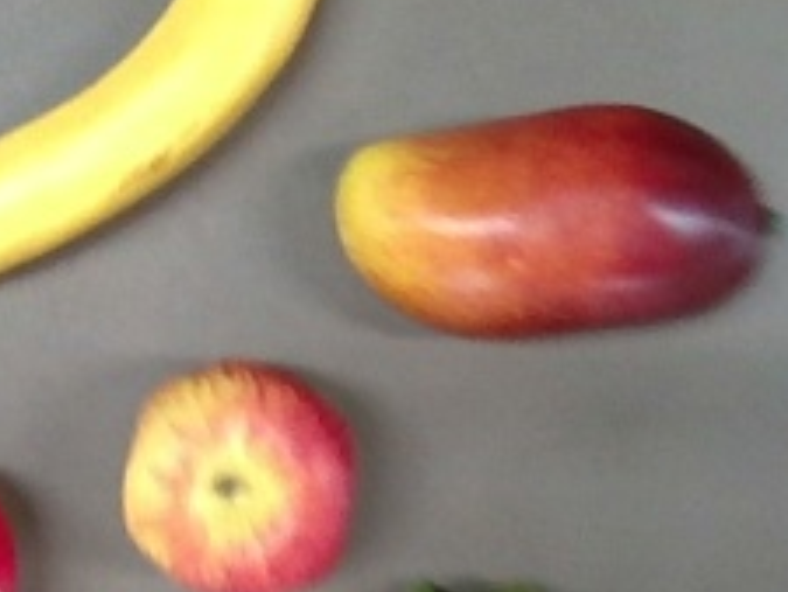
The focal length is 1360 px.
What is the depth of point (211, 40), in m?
0.386
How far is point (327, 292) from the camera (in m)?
0.433
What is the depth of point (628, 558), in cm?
44.0
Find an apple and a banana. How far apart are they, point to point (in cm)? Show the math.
Apple: at (239, 485), depth ~ 37.9 cm
Banana: at (127, 85), depth ~ 39.0 cm
Difference across the image ~ 11.9 cm
Depth difference = 39.0 - 37.9 = 1.1 cm
Distance = sqrt(difference across the image**2 + depth difference**2) = sqrt(11.9**2 + 1.1**2) = 12.0 cm
